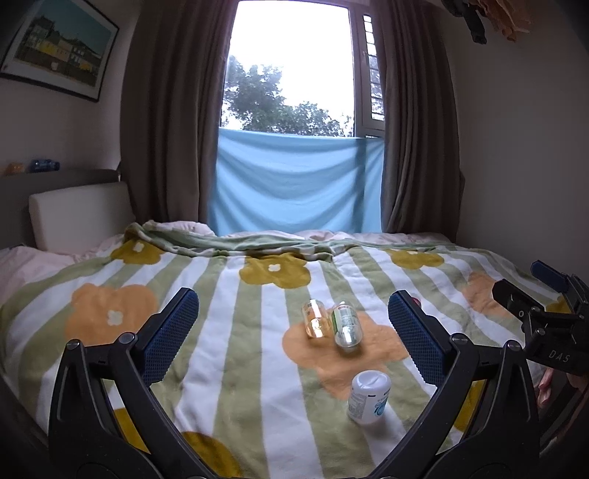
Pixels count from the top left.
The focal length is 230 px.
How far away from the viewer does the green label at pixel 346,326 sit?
0.443 m.
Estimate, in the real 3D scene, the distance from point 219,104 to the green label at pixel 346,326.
1.189 m.
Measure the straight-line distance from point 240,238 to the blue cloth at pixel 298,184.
0.570 m.
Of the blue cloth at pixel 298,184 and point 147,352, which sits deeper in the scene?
The blue cloth at pixel 298,184.
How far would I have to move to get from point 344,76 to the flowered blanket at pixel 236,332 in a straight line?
1.561 m.
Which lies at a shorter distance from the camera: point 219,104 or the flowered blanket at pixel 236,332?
The flowered blanket at pixel 236,332.
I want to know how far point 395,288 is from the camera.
0.667 m.
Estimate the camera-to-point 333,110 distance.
1.323 m.
